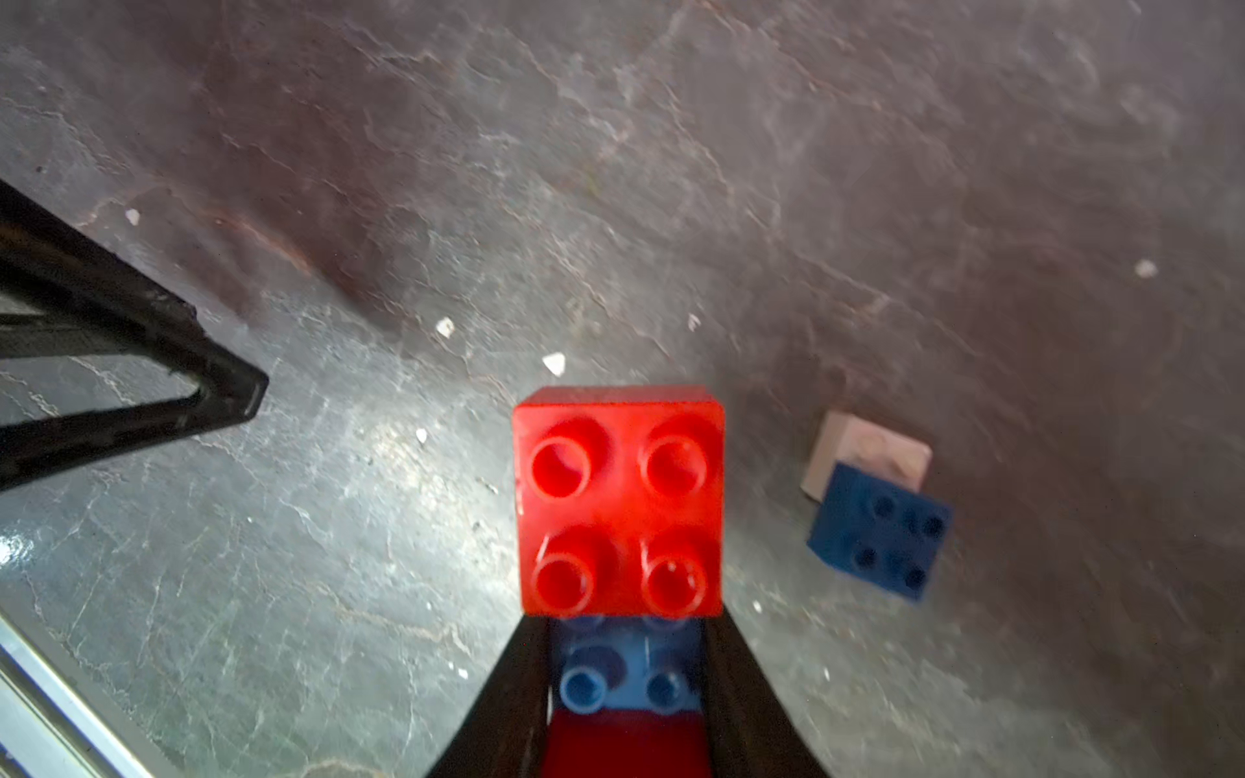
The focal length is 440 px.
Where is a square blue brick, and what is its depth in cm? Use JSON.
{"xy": [879, 528], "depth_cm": 14.2}
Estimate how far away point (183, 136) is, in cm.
18.7
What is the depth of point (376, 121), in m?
0.185
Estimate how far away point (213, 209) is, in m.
0.187
